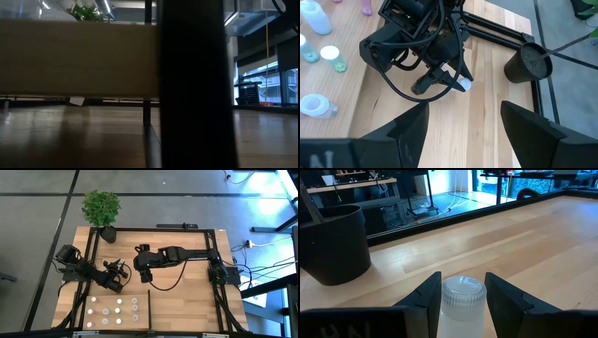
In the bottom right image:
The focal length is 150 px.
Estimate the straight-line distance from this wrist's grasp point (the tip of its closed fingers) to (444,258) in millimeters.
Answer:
170

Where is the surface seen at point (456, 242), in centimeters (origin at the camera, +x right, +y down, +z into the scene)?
(1.3, -2.9, 32.8)

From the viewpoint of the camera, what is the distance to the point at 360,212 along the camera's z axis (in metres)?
0.231

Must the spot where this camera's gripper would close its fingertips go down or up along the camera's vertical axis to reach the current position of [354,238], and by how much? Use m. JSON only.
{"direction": "up", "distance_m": 0.045}

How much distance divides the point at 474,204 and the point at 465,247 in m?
3.461

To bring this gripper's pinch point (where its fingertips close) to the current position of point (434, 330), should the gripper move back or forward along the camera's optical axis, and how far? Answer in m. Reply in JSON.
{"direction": "back", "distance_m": 0.031}

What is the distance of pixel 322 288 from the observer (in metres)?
0.233

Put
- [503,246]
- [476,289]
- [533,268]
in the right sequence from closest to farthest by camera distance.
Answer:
[476,289], [533,268], [503,246]

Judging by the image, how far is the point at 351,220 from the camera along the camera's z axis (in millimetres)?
210

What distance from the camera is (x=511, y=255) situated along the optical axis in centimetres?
26.6

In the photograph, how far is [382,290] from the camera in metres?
0.218

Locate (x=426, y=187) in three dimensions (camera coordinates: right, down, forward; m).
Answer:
(-0.593, -1.723, 3.784)

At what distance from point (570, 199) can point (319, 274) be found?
738 millimetres

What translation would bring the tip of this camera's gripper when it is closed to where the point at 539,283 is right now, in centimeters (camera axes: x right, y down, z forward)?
(11.0, 1.9, 9.2)

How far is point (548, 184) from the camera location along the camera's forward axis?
2730 millimetres

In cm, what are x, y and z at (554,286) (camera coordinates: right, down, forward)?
(13.5, 4.1, 19.5)

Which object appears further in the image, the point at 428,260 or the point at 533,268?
the point at 428,260

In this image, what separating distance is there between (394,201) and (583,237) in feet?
9.883

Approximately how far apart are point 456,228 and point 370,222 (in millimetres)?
2596

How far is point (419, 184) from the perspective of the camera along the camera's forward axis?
380.5 centimetres

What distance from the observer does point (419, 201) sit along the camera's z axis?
3.736 m

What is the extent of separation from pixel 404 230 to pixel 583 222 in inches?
17.09

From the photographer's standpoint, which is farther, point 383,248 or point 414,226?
point 414,226

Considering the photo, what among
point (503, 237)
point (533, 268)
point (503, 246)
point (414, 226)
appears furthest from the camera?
point (414, 226)

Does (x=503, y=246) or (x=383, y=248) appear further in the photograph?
(x=383, y=248)

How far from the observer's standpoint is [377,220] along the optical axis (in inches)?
102.04

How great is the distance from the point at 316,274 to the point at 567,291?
0.345m
